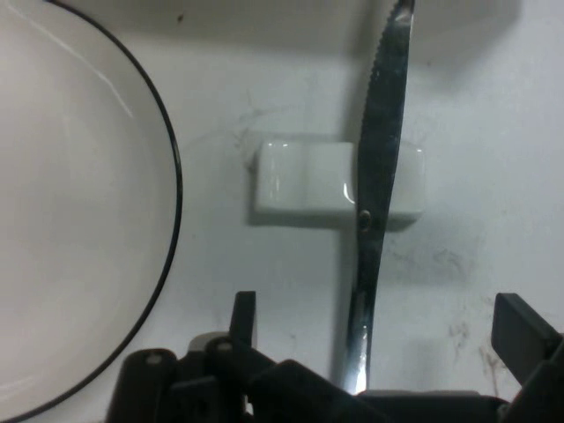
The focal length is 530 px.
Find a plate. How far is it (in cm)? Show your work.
Pixel: (91, 176)
Opposite edges: (90, 20), (90, 380)
Size in the image = 380 − 20 = 360 px
Real size ≈ 15.0 cm
Distance from the camera = focal length × real size / size in the image = 530 × 15.0 / 360 = 22.1 cm
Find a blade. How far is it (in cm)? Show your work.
Pixel: (379, 145)
Opposite edges: (357, 193), (390, 197)
Size in the image = √((390 − 357)² + (197 − 193)²) = 33 px
Real size ≈ 1.4 cm
Distance from the camera = focal length × real size / size in the image = 530 × 1.4 / 33 = 22.5 cm
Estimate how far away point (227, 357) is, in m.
0.124
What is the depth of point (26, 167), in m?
0.242
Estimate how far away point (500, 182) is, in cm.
25.3
